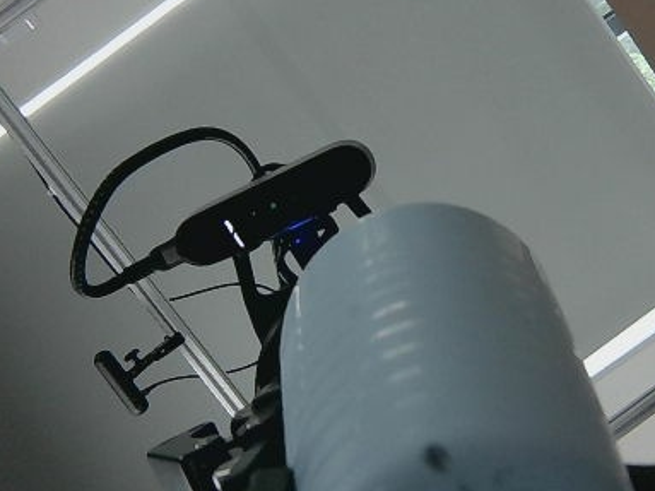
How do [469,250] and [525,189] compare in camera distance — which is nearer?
[469,250]

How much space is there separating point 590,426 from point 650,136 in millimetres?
2571

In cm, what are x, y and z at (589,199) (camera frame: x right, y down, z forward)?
(84.5, -14.9, 250.6)

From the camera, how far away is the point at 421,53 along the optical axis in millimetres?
2461

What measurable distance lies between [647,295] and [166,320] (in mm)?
1765

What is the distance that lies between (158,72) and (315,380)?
245.4 centimetres

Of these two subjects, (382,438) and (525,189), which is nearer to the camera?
(382,438)

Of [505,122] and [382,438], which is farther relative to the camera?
[505,122]

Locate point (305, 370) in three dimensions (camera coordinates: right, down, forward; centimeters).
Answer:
(-0.4, 2.4, 15.7)

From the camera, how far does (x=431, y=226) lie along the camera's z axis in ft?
0.540

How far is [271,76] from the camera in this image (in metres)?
2.479

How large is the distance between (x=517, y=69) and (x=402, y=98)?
375 millimetres

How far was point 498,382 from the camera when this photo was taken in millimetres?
131

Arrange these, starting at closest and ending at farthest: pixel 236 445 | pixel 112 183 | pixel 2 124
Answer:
pixel 236 445
pixel 112 183
pixel 2 124

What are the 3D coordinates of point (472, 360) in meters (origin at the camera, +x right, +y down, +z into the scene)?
(0.025, 0.020, 0.135)

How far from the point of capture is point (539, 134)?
2.484m

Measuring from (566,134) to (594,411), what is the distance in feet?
8.141

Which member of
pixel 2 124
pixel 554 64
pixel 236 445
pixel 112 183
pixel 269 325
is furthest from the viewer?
pixel 554 64

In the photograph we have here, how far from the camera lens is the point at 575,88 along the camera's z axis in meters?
2.461

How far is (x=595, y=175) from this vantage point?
249.6cm

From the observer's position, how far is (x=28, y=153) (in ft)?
4.434

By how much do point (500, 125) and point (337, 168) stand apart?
224.9 centimetres

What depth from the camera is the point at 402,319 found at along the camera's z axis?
14.6cm
